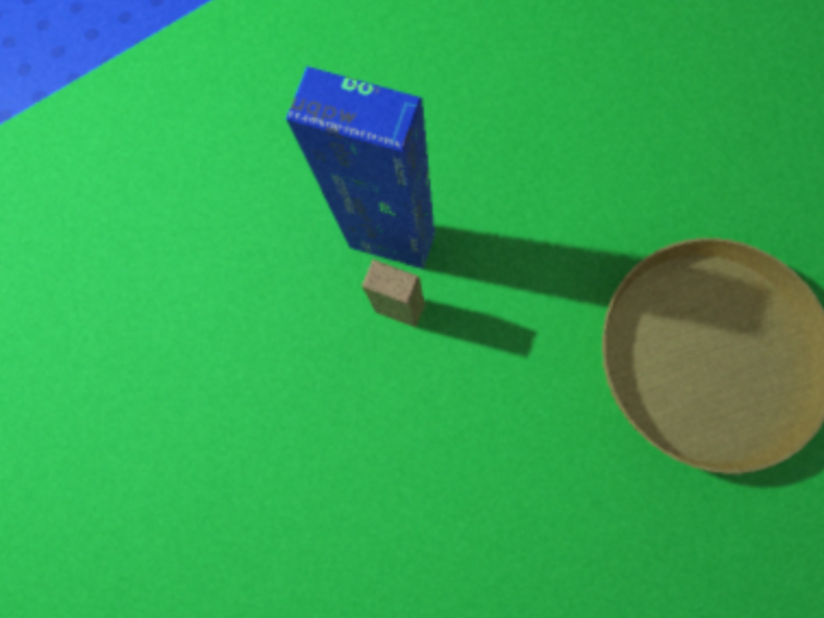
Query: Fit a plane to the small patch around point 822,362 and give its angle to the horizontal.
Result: 77 deg
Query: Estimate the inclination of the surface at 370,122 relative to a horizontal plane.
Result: 0 deg
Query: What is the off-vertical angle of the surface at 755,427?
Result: 90 deg
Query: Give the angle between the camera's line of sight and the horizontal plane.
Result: 78 deg
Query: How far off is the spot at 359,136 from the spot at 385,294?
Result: 85 mm
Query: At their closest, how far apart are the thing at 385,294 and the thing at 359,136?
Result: 14 mm
